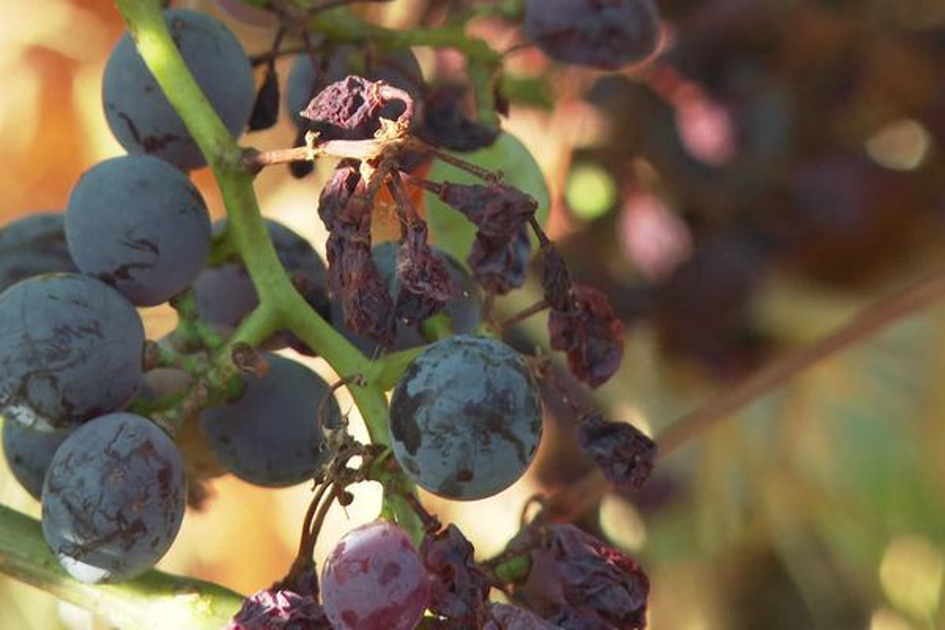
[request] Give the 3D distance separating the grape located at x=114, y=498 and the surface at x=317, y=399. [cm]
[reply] Roughly 3.0 cm in a straight line.
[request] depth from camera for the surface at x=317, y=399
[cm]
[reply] Depth: 20.5 cm.
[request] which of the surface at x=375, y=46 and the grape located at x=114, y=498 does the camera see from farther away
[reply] I'd go with the surface at x=375, y=46.
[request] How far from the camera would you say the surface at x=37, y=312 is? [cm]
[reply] Estimated at 18.6 cm.
